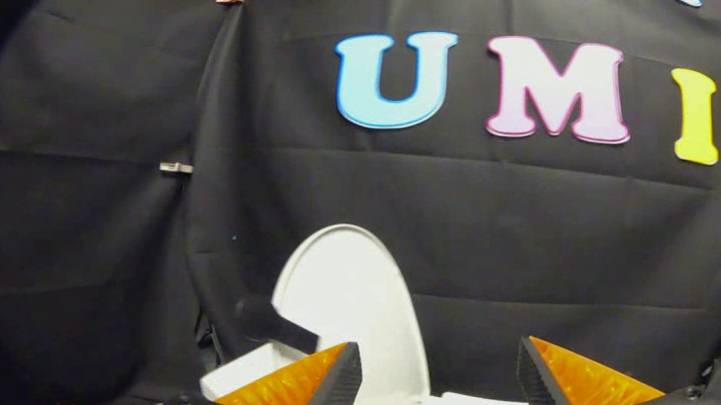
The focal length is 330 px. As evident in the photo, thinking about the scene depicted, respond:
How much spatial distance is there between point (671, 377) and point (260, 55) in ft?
5.69

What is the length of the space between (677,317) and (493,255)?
0.58m

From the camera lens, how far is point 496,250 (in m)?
0.70

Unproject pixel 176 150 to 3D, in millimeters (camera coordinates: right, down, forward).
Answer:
(-612, -191, 933)

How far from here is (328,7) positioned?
88.9cm

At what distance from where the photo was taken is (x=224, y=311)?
99.5 centimetres

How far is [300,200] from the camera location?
0.88 m

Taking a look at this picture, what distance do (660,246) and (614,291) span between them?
0.594 ft

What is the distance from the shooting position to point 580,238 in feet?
2.05

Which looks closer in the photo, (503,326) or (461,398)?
(461,398)

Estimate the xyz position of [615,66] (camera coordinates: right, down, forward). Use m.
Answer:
(0.615, -0.419, 0.574)

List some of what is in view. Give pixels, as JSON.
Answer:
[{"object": "white toilet lid", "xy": [350, 308]}]

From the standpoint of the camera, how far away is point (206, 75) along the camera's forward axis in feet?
3.17

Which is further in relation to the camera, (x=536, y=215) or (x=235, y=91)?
(x=235, y=91)

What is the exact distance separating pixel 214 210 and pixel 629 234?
3.845 feet

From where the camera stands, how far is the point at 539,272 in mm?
659

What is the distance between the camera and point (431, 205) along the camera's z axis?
29.80 inches
